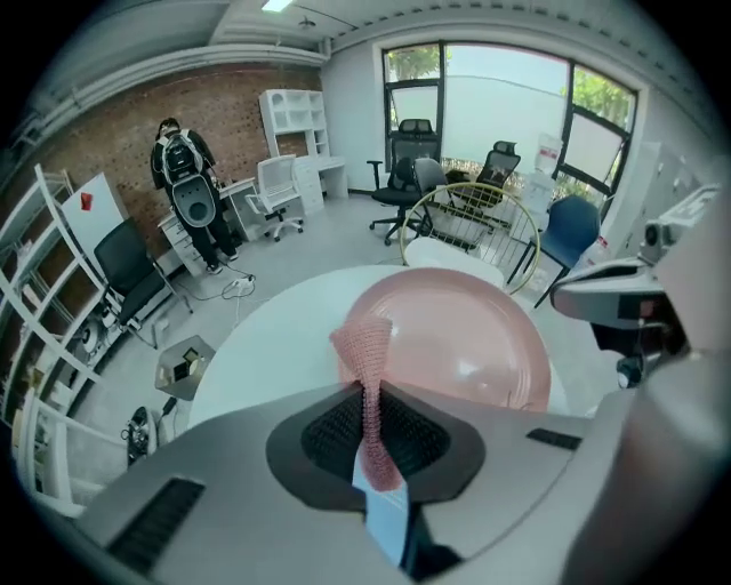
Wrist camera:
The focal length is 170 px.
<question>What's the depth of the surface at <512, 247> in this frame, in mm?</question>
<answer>1628 millimetres</answer>
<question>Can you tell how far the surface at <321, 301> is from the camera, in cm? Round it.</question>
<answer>28 centimetres</answer>
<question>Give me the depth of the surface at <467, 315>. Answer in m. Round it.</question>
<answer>0.23 metres</answer>
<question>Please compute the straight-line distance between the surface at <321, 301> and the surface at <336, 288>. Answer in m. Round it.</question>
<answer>0.03 metres</answer>
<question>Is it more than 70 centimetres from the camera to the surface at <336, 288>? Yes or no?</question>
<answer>no</answer>
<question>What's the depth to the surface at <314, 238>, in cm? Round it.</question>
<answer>178 centimetres</answer>
